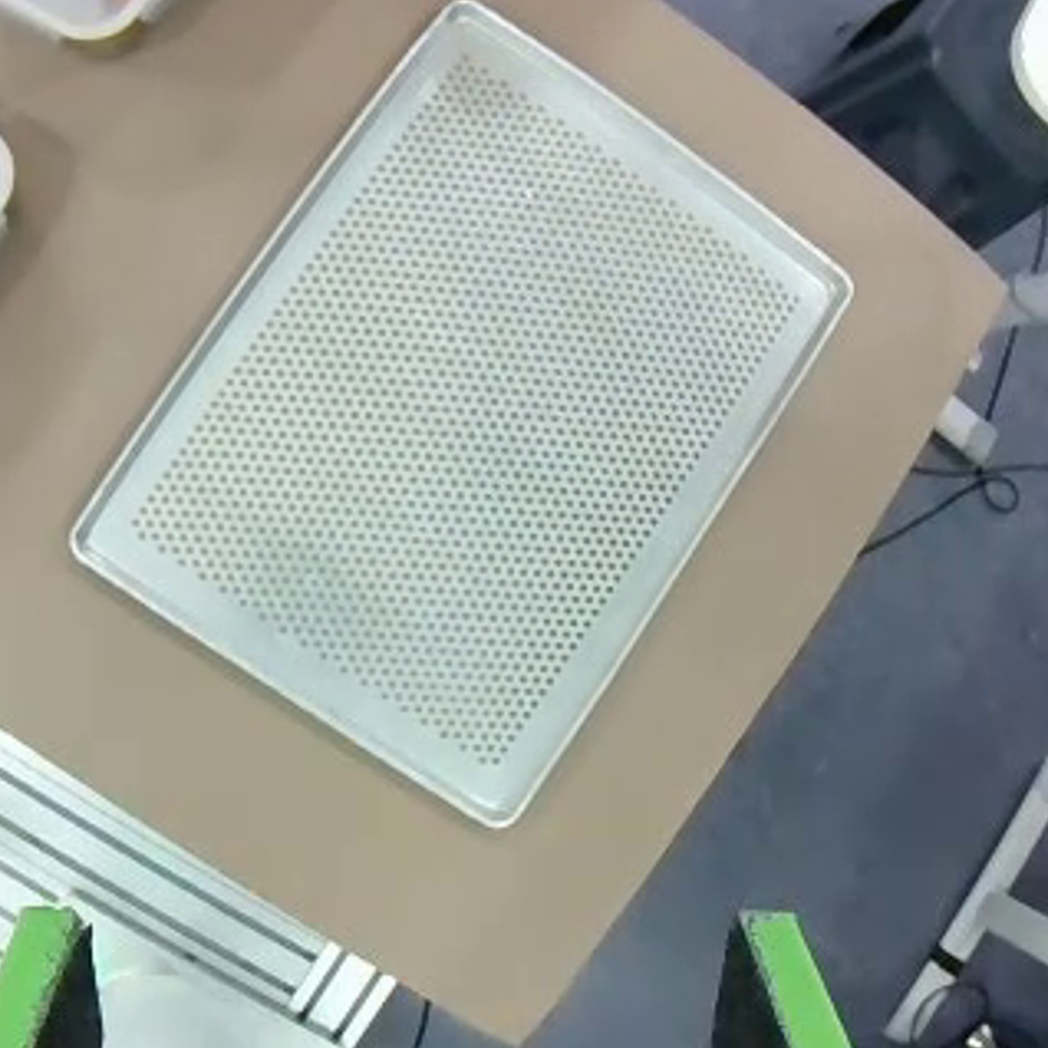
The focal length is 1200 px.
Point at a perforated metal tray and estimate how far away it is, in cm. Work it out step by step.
Location: (420, 489)
Opposite edges: (280, 695), (657, 130)
Apparent span = √((657 - 280)² + (695 - 130)²) = 679 px
Actual span ≈ 41.1 cm
Distance = focal length × actual span / apparent span = 1200 × 41.1 / 679 = 72.6 cm
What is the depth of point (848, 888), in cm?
170.5
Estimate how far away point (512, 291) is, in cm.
68.5
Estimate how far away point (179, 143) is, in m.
0.66
